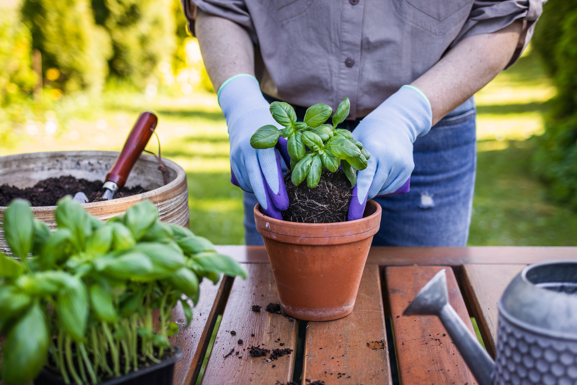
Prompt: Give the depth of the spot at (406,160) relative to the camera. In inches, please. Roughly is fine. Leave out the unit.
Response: 33

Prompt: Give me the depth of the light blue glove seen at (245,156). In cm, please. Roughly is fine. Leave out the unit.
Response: 82

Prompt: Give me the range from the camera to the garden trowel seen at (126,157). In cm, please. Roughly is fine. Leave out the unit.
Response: 86

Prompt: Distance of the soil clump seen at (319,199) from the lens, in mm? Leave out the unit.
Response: 763

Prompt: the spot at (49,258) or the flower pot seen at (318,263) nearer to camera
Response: spot at (49,258)

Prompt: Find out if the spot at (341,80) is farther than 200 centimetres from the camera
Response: no

